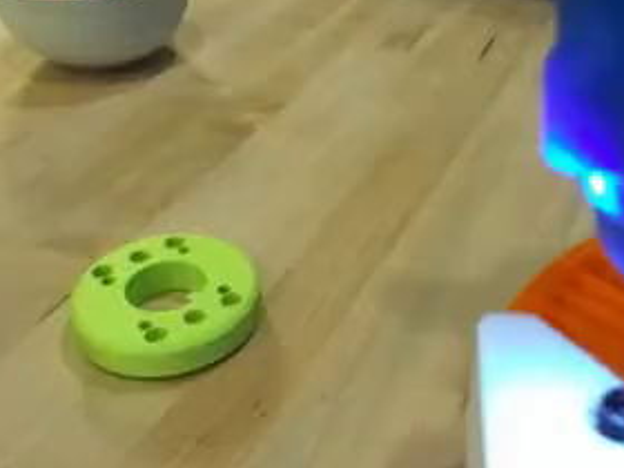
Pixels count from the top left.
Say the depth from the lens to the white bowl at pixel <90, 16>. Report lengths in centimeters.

The depth is 59 cm.

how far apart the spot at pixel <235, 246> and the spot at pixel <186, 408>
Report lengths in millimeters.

They're about 117 mm apart.

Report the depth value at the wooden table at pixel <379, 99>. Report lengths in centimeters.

Somewhere near 60 cm.

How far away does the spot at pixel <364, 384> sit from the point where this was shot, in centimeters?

38 cm or so.

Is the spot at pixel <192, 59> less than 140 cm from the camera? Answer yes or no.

yes

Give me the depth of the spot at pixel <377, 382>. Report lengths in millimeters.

The depth is 378 mm.

